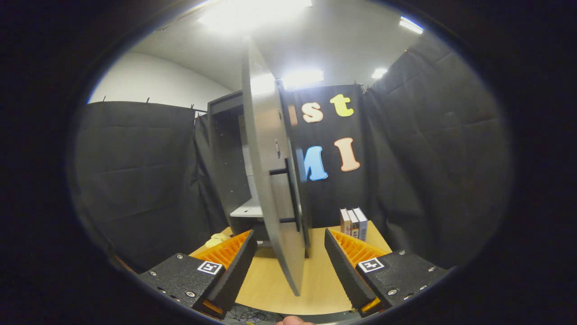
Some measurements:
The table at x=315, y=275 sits 43 centimetres from the camera.
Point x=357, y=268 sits 7 centimetres from the camera.
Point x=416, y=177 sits 63 centimetres from the camera.
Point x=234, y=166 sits 76 centimetres from the camera.
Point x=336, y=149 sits 105 centimetres from the camera.
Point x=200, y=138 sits 121 centimetres from the camera.
